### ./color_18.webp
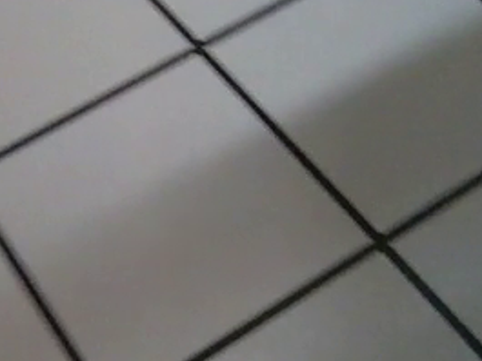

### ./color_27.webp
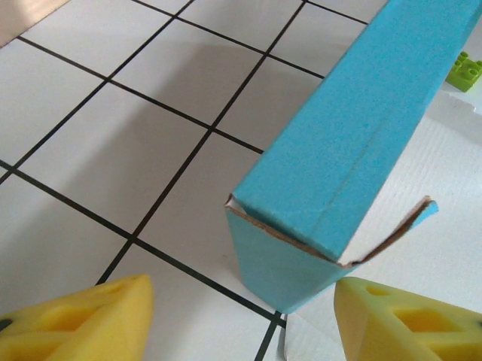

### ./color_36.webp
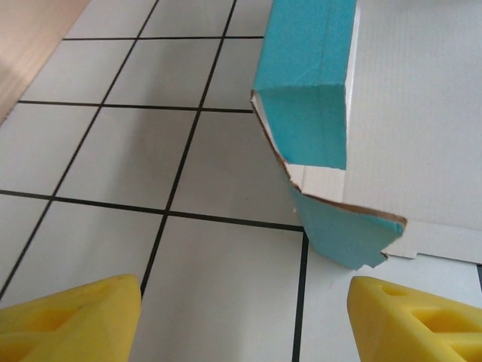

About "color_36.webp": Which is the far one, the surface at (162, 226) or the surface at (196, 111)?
The surface at (196, 111).

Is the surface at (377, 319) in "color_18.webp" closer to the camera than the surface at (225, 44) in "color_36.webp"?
Yes.

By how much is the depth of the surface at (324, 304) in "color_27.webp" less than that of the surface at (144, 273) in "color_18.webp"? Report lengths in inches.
1.8 inches.

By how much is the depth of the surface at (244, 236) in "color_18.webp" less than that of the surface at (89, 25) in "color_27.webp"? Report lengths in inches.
1.6 inches.

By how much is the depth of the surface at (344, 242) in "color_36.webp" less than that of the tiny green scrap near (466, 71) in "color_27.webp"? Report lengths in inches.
5.3 inches.

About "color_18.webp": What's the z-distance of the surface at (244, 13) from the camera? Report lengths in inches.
11.3 inches.

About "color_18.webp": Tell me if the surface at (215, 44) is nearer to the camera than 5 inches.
No.

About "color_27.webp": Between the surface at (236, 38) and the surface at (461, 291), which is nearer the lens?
The surface at (461, 291).

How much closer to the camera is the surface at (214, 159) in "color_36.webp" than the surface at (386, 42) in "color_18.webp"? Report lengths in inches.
1.8 inches.

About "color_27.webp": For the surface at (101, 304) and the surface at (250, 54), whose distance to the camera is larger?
The surface at (250, 54).

